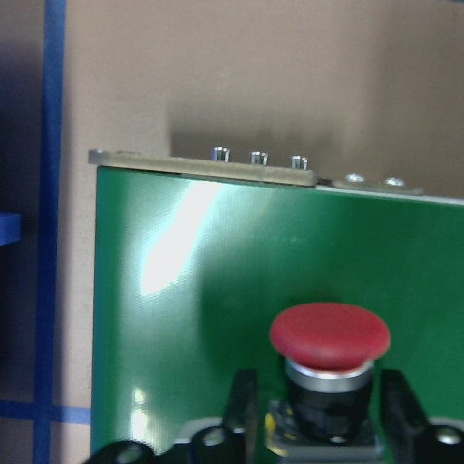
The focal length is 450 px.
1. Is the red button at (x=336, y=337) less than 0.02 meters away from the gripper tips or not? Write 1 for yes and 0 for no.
0
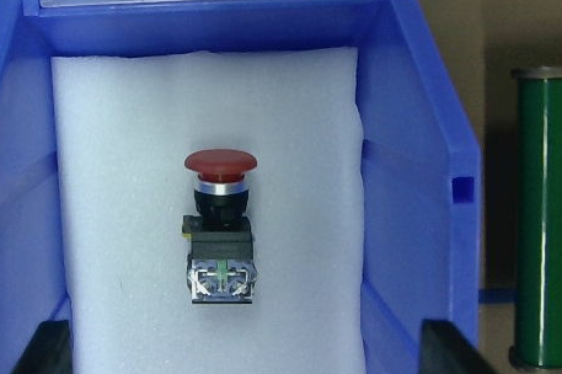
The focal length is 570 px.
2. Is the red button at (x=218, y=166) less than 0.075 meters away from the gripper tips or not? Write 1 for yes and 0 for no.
0
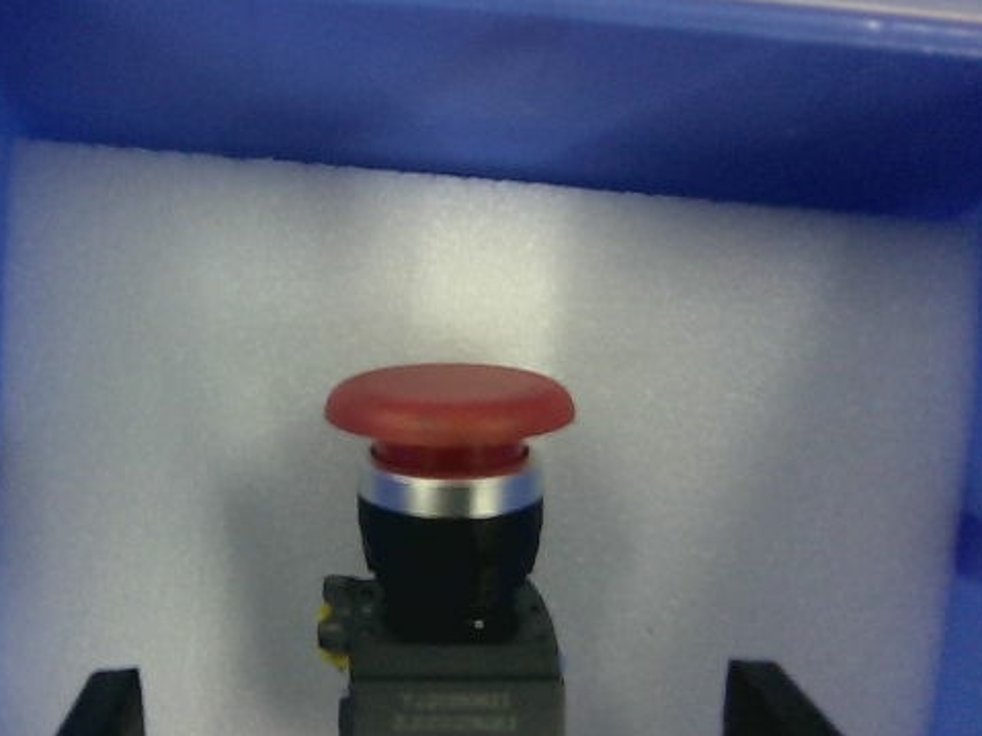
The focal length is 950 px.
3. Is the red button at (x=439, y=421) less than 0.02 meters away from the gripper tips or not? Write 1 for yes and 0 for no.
0
